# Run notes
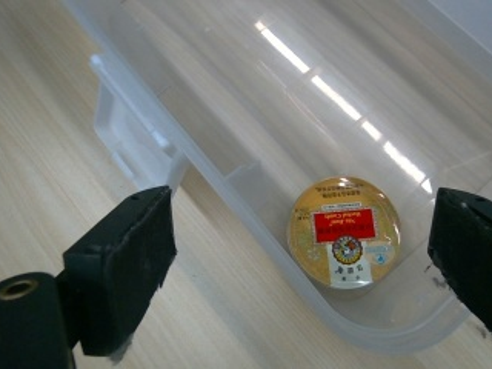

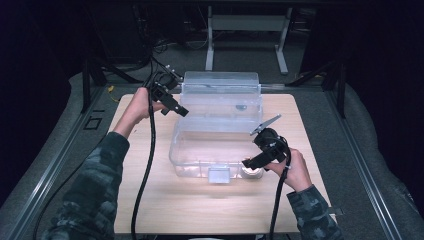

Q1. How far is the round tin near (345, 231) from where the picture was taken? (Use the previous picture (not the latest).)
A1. About 19.9 cm

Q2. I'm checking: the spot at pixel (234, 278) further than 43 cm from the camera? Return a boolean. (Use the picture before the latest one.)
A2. False

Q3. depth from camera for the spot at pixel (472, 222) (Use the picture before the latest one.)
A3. About 7.5 cm

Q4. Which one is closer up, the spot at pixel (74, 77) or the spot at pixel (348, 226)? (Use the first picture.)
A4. The spot at pixel (348, 226)

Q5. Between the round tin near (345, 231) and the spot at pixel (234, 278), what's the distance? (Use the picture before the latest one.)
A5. About 8.2 cm

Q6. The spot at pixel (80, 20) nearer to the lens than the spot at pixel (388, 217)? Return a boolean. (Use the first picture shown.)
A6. False

